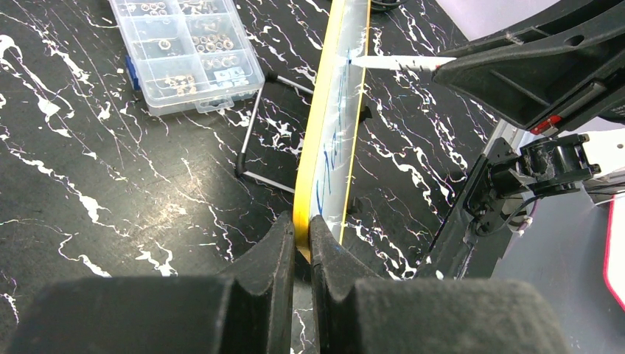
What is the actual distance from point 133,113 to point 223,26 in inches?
5.57

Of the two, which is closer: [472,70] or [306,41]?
[472,70]

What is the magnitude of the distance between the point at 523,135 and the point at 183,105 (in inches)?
26.44

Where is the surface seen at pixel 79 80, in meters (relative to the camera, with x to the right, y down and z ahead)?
(-0.239, -0.105, 0.330)

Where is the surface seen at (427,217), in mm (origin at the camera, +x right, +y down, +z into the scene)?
(186, 57, 489)

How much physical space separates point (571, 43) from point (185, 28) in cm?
34.2

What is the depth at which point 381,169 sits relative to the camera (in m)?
0.473

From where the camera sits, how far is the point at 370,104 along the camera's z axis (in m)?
0.499

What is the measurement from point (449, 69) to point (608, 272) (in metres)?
0.671

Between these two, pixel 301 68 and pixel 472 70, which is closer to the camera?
pixel 472 70

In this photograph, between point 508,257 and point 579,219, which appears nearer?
point 508,257

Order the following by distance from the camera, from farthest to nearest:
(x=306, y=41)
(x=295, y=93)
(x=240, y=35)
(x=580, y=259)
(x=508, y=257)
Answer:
(x=580, y=259)
(x=508, y=257)
(x=306, y=41)
(x=295, y=93)
(x=240, y=35)

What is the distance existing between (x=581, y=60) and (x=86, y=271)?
419mm

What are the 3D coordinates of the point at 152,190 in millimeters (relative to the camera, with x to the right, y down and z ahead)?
(-162, 11, 333)

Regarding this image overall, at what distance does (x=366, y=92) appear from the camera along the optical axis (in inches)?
19.77

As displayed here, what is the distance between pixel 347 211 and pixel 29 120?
1.176ft

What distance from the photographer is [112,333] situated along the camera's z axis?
37mm

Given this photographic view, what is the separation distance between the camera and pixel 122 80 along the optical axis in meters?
0.350

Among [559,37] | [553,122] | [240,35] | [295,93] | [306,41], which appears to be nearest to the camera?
[559,37]

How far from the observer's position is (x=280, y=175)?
401mm

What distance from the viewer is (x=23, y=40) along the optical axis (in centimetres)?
31.8

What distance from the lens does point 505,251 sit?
1.795ft

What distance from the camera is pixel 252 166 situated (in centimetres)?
38.7
